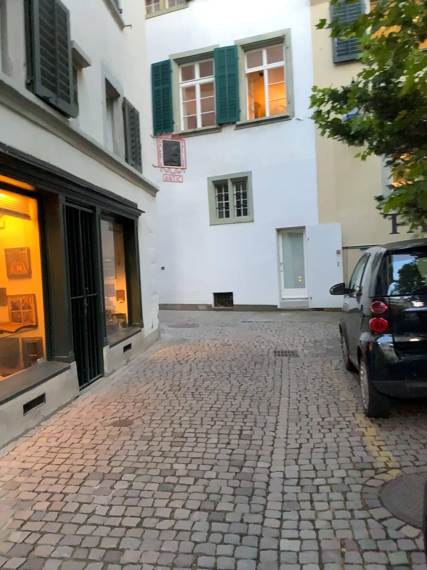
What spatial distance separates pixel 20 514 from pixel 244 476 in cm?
137

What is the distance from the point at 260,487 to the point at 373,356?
157 centimetres

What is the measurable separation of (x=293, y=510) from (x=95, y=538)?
1087mm

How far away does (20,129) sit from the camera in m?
4.22

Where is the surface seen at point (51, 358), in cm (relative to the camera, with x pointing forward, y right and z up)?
(493, -167, -83)

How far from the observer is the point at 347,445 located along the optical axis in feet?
11.6

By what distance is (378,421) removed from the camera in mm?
4039

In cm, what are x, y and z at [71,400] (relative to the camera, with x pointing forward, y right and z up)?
(485, -144, -124)

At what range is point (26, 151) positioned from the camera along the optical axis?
413cm

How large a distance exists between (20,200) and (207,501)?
320 cm

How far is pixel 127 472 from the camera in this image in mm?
3199

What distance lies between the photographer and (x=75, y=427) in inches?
160

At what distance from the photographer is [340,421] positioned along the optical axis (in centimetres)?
408

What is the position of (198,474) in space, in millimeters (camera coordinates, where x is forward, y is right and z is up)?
(3160, -97, -1298)

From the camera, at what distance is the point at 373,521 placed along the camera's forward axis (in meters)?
2.51

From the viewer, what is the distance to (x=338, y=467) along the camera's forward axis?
3.19 meters
